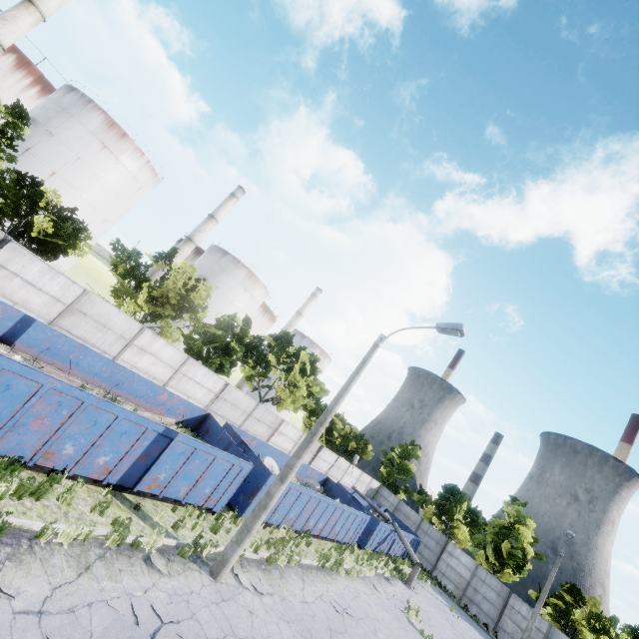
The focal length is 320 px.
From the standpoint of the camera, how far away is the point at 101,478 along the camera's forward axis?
9.13m

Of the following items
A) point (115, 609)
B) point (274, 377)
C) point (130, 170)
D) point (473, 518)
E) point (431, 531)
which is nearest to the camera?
point (115, 609)

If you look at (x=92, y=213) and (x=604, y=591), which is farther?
(x=604, y=591)

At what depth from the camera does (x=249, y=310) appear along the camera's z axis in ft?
178

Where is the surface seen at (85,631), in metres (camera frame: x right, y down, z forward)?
(-4.10, 5.47, 5.60)

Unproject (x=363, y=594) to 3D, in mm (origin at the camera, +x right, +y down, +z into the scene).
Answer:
(2180, 13499, 15680)

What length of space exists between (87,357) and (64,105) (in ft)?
124

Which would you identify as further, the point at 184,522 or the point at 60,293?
the point at 60,293

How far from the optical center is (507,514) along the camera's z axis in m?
33.2

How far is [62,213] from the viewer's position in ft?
49.8

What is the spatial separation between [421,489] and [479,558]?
8.92m

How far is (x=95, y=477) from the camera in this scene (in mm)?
9016

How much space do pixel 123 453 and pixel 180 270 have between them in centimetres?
1197

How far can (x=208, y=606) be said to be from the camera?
8102 millimetres

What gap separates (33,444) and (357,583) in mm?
16259

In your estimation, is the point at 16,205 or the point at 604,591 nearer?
the point at 16,205

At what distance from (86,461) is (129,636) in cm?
441

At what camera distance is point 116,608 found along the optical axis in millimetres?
6379

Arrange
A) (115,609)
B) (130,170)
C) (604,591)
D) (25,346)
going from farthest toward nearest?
(604,591), (130,170), (25,346), (115,609)

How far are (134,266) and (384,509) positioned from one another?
106 ft

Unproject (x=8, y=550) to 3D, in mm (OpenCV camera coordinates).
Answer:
(-5806, 4315, 5965)

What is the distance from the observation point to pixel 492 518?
3228 cm

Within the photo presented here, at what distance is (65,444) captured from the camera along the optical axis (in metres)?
8.28
